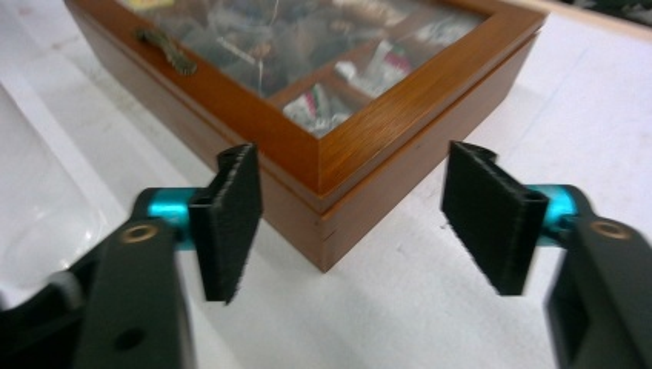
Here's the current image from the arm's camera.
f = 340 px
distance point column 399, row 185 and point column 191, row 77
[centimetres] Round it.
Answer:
12
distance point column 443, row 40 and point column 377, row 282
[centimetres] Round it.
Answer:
15
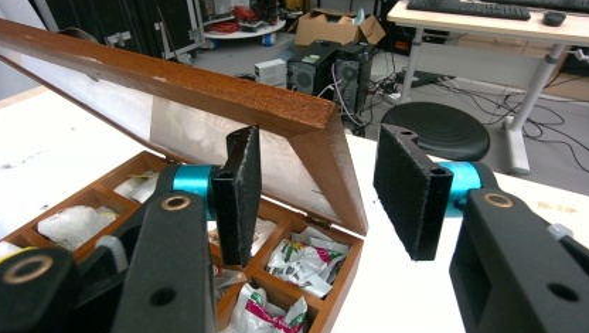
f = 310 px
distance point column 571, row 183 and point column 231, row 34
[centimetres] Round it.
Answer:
251
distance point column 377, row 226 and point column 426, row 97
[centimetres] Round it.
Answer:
193
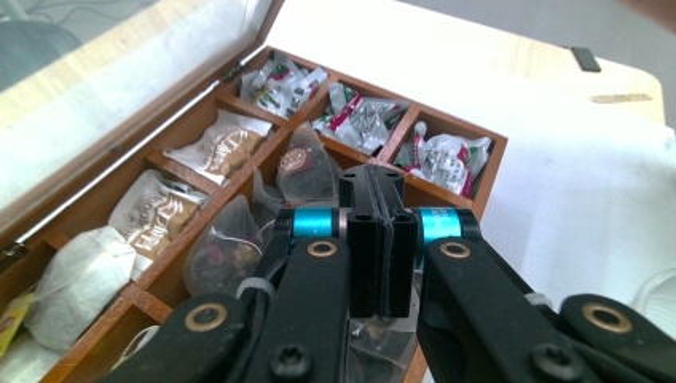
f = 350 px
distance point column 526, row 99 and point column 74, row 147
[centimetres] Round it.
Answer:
35
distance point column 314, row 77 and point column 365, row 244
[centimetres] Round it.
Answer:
19
